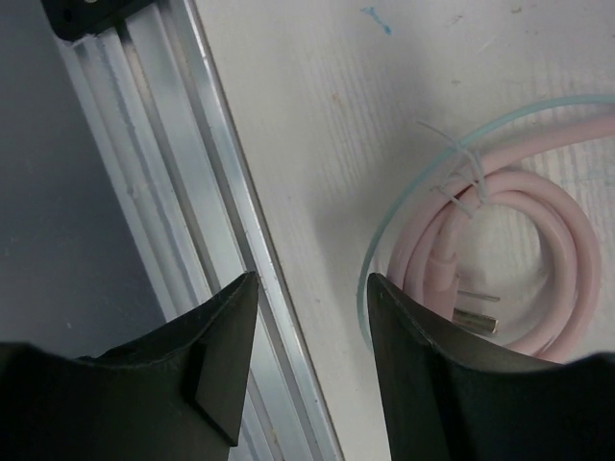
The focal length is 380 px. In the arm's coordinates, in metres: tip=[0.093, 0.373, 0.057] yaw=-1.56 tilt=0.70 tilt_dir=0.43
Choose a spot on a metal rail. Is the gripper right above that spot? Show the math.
Metal rail: pixel (183, 144)
Spot straight below the gripper: (342, 250)
Offset right in the picture ≈ -0.088 m
Offset up in the picture ≈ 0.052 m
Picture right, in the arm's axes = (cos(yaw), sin(yaw)) = (cos(-1.56), sin(-1.56)) = (0.011, -1.000)
Picture up, in the arm's axes = (-sin(yaw), cos(yaw)) = (1.000, 0.011)
Move = offset right · picture right + offset up · picture up = -0.088 · (0.011, -1.000) + 0.052 · (1.000, 0.011) = (0.051, 0.089) m
New position = tip + move = (0.093, 0.373) + (0.051, 0.089) = (0.144, 0.462) m
Length of the move = √(0.051² + 0.089²) = 0.103 m
Lined up (within 0.02 m)? 0.103 ≥ 0.02, so no
